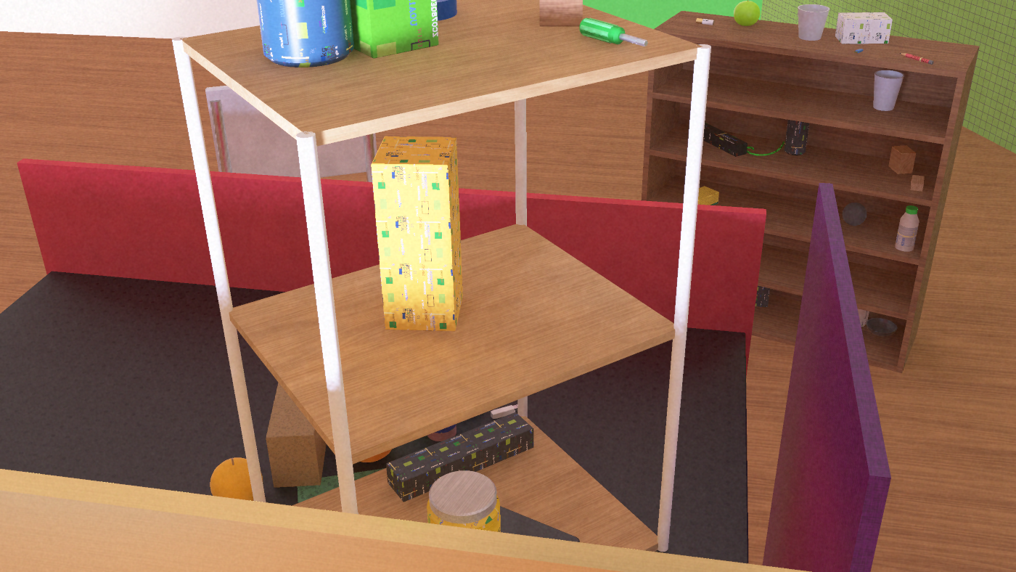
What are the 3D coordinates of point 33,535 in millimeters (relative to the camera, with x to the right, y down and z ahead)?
(-325, 171, 700)

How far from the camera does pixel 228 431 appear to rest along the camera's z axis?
1.499 meters

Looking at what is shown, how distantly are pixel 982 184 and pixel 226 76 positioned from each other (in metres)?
3.824

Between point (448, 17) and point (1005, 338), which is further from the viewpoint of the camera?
point (1005, 338)

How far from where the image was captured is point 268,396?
5.163 feet

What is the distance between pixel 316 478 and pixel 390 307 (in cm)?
38.7

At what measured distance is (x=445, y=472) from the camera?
1362mm

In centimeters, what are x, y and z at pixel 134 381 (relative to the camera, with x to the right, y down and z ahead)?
(-59.0, 15.1, 161.4)

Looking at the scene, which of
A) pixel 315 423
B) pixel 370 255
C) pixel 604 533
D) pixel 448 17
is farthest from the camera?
pixel 370 255

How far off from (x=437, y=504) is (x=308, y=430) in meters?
0.290

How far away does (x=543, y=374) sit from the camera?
1045mm

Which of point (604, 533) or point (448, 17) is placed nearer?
point (448, 17)

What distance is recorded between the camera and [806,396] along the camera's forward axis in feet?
4.977

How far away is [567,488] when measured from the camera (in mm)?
1362

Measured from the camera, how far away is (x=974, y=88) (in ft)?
14.818

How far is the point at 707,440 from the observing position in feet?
4.806

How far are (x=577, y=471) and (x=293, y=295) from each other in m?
0.466

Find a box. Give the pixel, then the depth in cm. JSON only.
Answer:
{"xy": [419, 231], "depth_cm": 106.2}
